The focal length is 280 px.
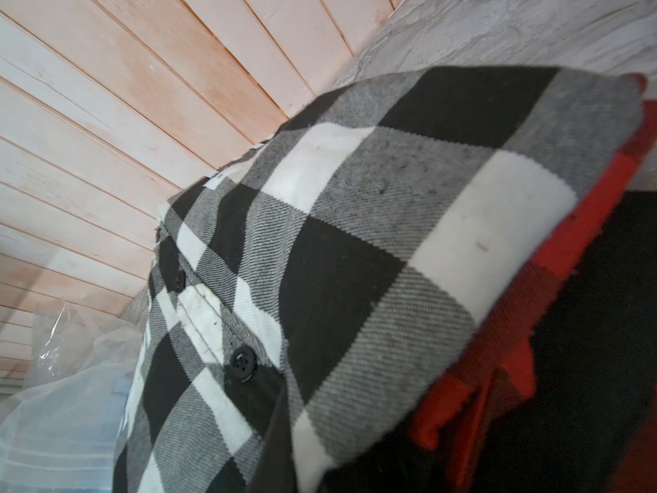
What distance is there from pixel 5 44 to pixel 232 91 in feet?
0.80

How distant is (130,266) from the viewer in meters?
0.52

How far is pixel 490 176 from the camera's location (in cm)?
6.5

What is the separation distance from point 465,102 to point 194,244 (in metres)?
0.14

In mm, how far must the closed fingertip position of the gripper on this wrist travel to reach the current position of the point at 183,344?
69

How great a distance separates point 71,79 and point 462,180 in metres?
0.45

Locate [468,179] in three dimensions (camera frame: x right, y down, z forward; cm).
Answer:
(3.2, -1.5, 6.7)

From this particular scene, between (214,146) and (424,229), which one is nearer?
(424,229)

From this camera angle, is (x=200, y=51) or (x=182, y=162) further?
(x=182, y=162)

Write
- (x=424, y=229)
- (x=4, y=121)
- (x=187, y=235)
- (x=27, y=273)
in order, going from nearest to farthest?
(x=424, y=229) → (x=187, y=235) → (x=4, y=121) → (x=27, y=273)

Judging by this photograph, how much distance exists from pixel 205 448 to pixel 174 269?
0.10 m

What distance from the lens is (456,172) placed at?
2.71 inches

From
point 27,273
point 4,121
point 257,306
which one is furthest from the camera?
point 27,273

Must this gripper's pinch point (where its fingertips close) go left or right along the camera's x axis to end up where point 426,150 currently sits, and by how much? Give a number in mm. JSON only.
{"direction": "right", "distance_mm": 35}

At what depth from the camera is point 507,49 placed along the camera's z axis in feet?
0.73

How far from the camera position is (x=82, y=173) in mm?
379

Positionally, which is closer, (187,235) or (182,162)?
(187,235)

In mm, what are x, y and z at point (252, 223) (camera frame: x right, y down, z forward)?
(-33, -9, 114)

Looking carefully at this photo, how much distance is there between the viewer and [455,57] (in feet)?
0.83

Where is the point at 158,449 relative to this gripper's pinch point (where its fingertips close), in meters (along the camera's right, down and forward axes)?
(-0.062, 0.028, 0.012)

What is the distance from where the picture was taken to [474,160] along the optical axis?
6.8 cm

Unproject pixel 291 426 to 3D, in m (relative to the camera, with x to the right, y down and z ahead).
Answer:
(-0.009, 0.038, 0.062)

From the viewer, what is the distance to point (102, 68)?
30.7cm

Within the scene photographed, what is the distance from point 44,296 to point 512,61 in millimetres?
805

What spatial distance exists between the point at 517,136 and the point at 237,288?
101 millimetres

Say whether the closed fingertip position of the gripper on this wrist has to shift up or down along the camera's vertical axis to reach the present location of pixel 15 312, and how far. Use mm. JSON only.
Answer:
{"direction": "down", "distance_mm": 79}

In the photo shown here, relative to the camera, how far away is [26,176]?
357 mm
